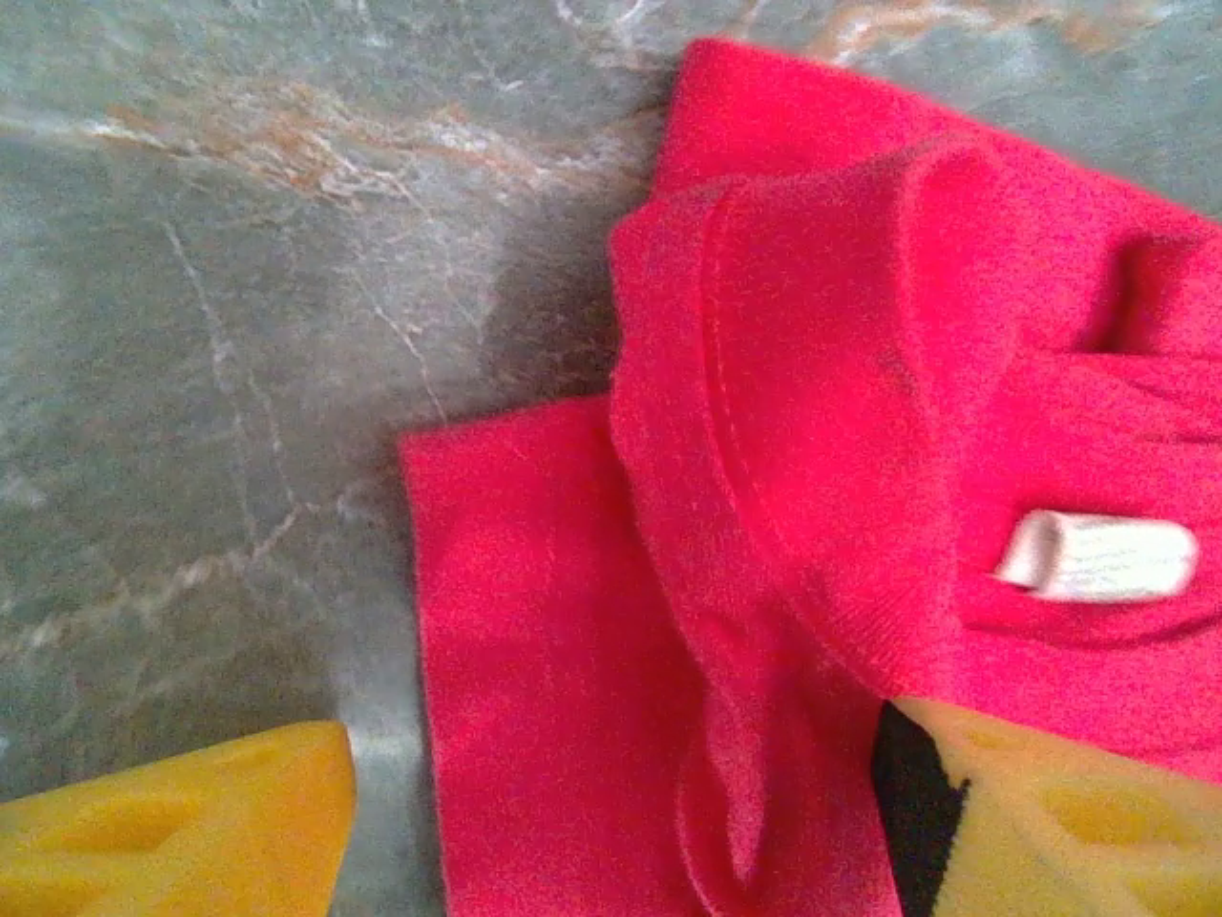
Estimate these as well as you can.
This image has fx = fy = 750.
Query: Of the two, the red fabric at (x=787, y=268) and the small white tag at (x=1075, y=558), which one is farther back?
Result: the small white tag
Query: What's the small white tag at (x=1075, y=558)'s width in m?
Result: 0.015 metres
